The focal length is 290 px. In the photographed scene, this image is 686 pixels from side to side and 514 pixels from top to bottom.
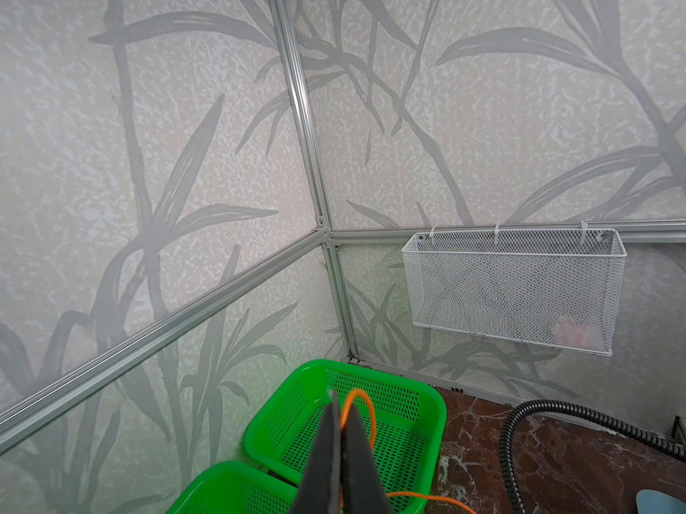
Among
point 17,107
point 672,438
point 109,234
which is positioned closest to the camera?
point 17,107

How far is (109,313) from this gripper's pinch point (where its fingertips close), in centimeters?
47.4

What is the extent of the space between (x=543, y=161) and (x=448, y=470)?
569 millimetres

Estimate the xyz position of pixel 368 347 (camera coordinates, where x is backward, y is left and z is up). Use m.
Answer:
(-0.922, -0.082, -0.269)

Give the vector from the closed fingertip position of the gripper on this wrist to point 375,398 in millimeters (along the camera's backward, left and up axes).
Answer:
(-591, -77, -263)

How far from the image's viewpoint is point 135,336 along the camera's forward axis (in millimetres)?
432

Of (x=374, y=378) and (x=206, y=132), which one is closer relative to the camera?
(x=206, y=132)

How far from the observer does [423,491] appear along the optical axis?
44.4cm

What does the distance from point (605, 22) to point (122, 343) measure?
2.727ft

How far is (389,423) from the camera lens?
0.660m

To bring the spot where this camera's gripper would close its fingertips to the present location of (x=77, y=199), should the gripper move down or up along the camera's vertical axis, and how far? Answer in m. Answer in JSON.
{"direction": "up", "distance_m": 0.123}

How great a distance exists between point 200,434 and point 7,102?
537mm

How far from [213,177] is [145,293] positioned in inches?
8.88

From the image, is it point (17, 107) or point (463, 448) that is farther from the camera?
point (463, 448)

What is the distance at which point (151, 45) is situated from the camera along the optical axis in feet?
1.482

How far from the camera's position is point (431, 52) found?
54.8 cm

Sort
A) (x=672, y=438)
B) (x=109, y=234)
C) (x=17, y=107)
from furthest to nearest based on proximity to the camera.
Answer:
(x=672, y=438) > (x=109, y=234) > (x=17, y=107)

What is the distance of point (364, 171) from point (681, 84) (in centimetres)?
52.4

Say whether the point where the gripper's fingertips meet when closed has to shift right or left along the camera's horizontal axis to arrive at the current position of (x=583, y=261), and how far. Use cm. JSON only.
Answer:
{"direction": "right", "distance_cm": 36.5}

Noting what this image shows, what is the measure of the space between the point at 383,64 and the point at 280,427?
778mm

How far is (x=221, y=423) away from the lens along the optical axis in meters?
0.577

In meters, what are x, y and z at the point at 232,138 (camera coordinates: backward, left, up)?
(-0.580, 0.224, 0.223)

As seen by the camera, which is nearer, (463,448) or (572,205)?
(572,205)

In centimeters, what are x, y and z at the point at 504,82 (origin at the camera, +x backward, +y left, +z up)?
(-50.7, -28.5, 28.8)

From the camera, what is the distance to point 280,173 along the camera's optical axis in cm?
68.9

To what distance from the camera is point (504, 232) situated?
565 mm

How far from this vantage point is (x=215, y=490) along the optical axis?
1.753ft
